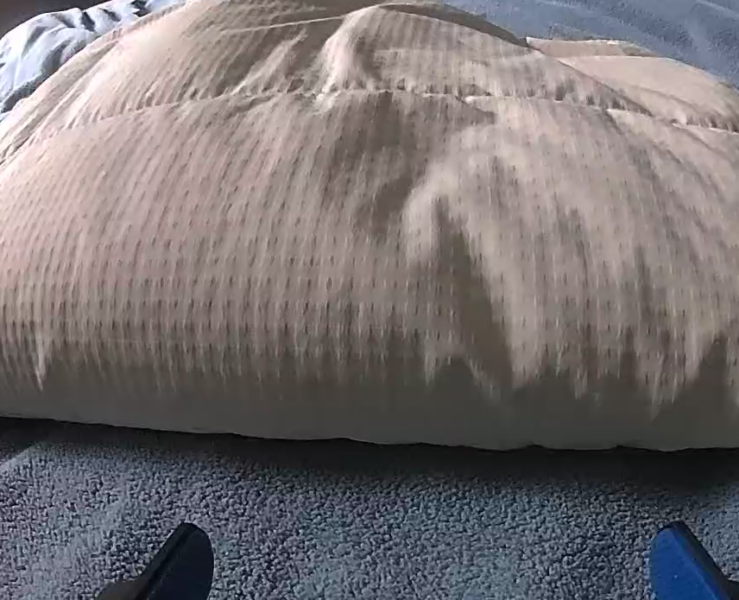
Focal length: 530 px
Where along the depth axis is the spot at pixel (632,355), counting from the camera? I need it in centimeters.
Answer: I'd say 11.9 cm.
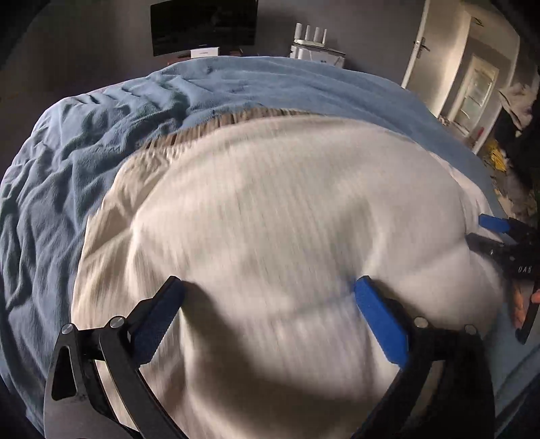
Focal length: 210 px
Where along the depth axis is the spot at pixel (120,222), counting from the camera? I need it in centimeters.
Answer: I'd say 13.2 cm.
